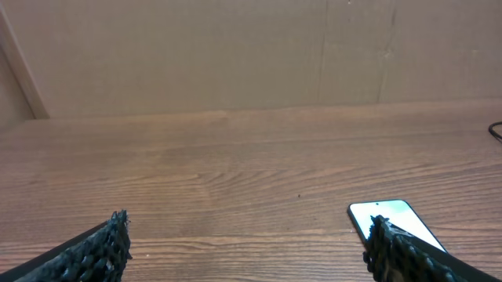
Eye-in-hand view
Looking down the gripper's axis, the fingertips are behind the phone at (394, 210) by 17.1 cm.
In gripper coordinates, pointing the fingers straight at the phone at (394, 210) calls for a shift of 17.5 cm right and 14.0 cm down.
